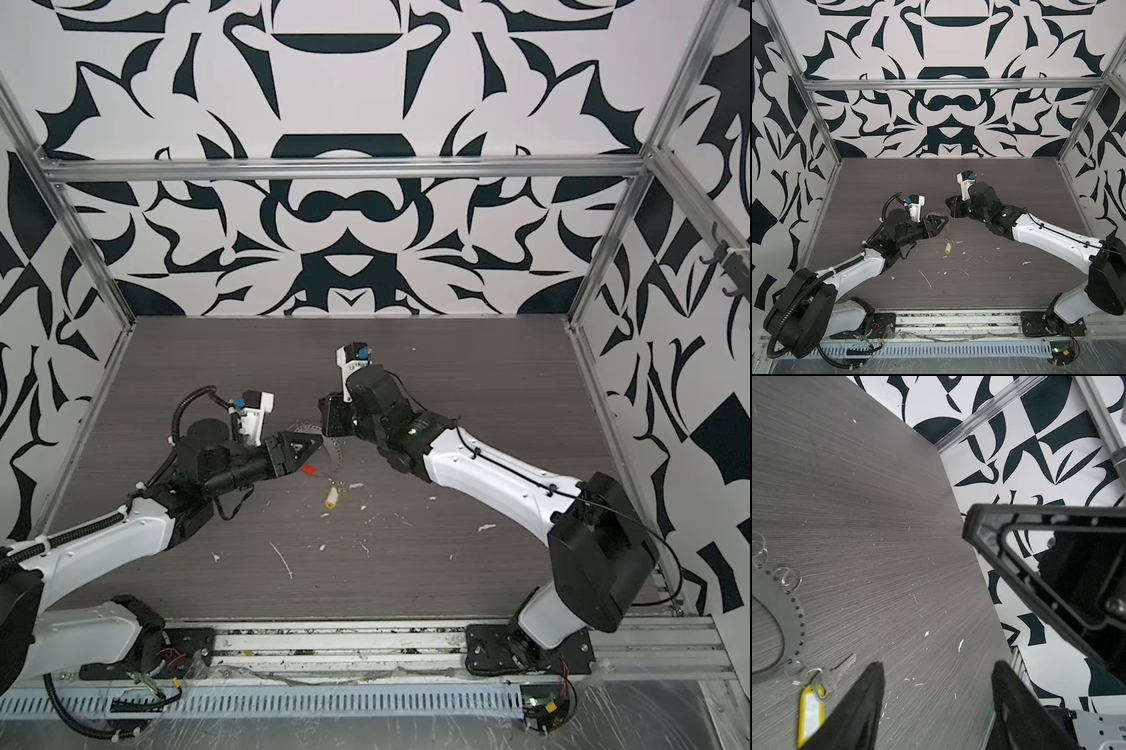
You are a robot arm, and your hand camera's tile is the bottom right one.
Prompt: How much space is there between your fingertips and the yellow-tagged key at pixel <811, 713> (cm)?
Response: 16.7 cm

